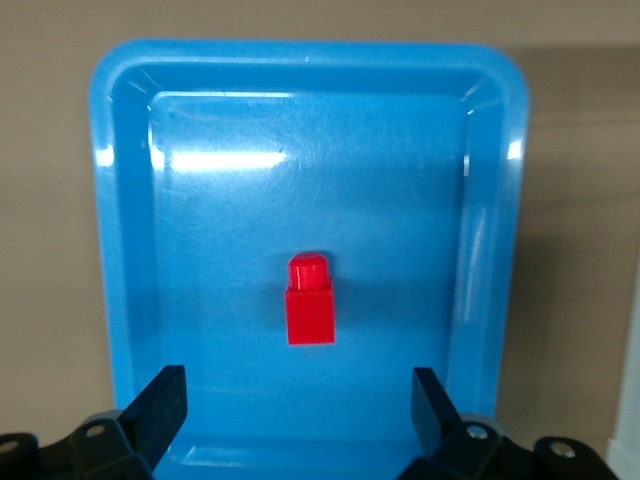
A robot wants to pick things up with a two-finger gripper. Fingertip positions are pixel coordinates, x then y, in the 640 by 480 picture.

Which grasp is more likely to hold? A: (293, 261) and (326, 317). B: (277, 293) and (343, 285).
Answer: B

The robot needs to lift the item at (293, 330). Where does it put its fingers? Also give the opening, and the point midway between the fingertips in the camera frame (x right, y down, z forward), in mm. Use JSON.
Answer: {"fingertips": [[273, 293], [348, 290]], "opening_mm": 53, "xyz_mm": [-8, 33, 271]}

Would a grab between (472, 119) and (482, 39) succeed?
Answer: No

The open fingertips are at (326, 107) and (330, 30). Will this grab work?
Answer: Yes

